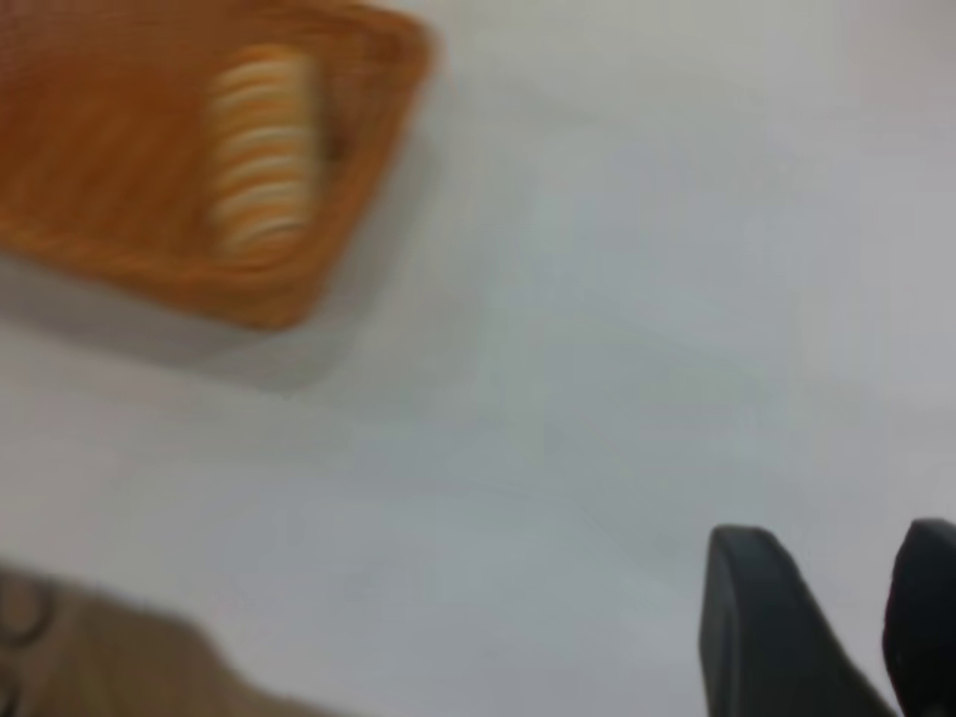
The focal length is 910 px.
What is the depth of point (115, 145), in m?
0.56
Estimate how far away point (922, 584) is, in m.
0.12
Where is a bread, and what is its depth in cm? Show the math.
Location: (268, 148)
Opposite edges: (206, 153), (324, 153)
Size in the image = 324 − 206 = 118 px
True size ≈ 6.4 cm
Distance = focal length × true size ÷ size in the image = 910 × 6.4 ÷ 118 = 49.4 cm
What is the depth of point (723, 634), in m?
0.11
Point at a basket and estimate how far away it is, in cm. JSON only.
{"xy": [105, 174], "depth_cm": 54.4}
